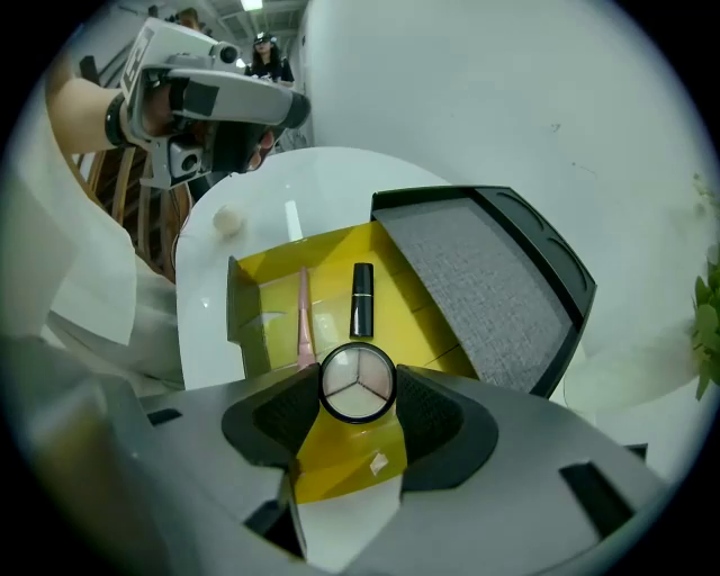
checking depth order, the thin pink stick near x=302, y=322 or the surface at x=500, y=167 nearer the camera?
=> thin pink stick near x=302, y=322
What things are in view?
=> Round compact, black tube, pink stick, open box, table, grippers, green leaves, people
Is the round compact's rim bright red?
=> No, the compact's rim is black.
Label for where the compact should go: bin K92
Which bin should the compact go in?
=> The compact should go in bin K92.
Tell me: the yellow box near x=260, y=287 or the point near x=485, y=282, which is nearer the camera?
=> point near x=485, y=282
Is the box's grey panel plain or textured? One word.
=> Textured
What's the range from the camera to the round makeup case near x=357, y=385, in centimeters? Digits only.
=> 9.7
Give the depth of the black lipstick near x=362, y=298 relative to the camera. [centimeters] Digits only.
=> 15.0
